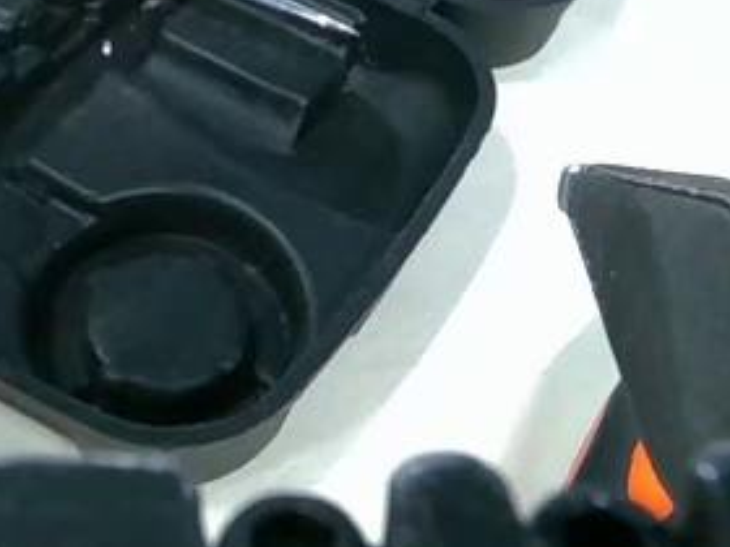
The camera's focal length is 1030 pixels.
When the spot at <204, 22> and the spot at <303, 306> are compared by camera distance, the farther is the spot at <204, 22>.
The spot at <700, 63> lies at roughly 28 cm from the camera.
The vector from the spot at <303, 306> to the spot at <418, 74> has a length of 8 cm.
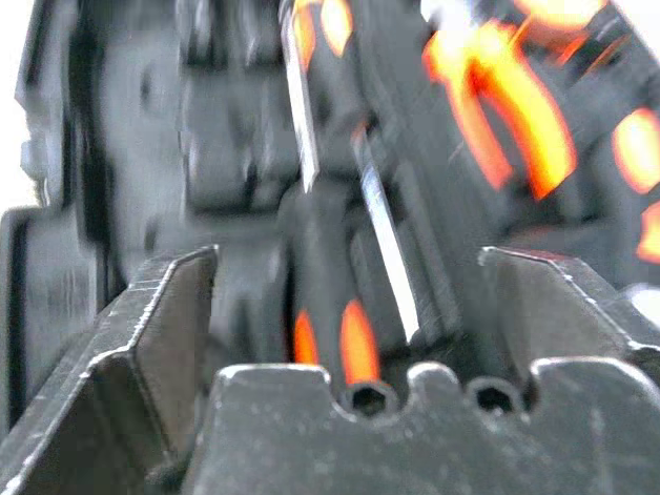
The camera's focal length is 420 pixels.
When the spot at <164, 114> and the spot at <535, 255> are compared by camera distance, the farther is the spot at <164, 114>.
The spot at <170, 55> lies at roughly 20 cm from the camera.
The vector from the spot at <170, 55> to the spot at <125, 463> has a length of 20 cm.
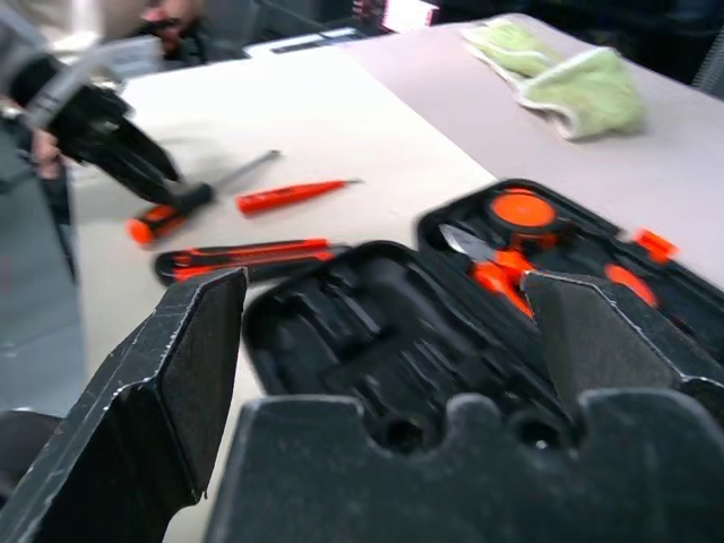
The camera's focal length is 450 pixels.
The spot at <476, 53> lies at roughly 64 cm from the camera.
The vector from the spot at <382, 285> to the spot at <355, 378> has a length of 8 cm.
